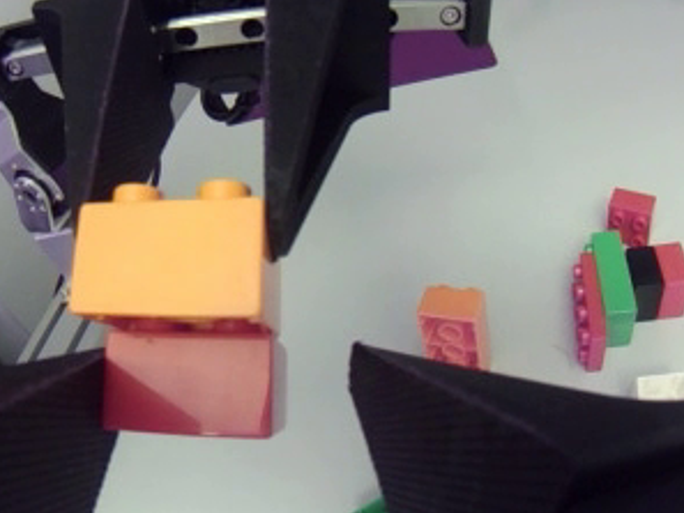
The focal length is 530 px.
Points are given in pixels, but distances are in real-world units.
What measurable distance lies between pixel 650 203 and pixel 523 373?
138 millimetres

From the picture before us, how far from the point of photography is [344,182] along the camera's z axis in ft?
1.56

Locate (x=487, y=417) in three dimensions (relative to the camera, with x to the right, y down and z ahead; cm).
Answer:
(2.3, 2.4, 7.5)

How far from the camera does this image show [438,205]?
414 mm

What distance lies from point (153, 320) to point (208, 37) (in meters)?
0.09

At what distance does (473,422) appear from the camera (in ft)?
0.26

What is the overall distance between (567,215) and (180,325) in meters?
0.34

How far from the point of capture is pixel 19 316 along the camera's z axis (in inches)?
50.20

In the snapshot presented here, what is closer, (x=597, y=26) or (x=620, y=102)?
(x=620, y=102)

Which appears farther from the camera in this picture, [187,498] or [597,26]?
[597,26]

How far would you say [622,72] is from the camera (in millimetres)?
475

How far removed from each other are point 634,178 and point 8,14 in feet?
5.50

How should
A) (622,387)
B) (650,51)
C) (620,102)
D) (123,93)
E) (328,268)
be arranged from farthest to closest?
(650,51)
(620,102)
(328,268)
(622,387)
(123,93)

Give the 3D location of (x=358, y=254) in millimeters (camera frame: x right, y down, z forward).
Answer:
(12, -2, 401)

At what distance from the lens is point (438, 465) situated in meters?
0.09

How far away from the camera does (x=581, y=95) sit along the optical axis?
46.6 cm

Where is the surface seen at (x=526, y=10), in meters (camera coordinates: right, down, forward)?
(0.277, -0.341, 0.660)

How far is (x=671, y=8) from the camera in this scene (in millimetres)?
550

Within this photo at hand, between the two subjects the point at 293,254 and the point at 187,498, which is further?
the point at 293,254

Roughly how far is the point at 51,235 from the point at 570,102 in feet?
1.59

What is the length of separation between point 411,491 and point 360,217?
13.51 inches

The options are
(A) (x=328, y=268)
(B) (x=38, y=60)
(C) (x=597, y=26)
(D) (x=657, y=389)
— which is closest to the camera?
(B) (x=38, y=60)

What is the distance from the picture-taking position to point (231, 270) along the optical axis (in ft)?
0.26
